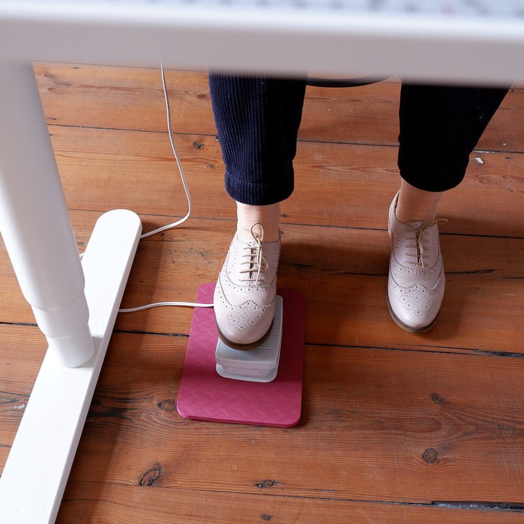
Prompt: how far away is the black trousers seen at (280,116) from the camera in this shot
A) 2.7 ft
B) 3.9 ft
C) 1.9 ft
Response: B

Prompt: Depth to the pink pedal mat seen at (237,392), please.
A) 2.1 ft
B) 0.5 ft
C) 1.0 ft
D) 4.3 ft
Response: D

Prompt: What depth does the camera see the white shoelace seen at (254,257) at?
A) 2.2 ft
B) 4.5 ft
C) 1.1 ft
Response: B

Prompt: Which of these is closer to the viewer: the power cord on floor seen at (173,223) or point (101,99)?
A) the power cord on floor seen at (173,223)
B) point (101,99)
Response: A

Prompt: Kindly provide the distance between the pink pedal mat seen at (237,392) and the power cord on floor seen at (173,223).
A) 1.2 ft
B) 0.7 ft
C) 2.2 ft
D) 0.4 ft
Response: A

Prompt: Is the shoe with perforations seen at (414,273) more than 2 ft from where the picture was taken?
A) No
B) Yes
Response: B

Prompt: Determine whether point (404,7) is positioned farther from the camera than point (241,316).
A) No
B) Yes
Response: A

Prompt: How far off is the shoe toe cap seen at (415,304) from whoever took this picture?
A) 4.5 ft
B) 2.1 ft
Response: A

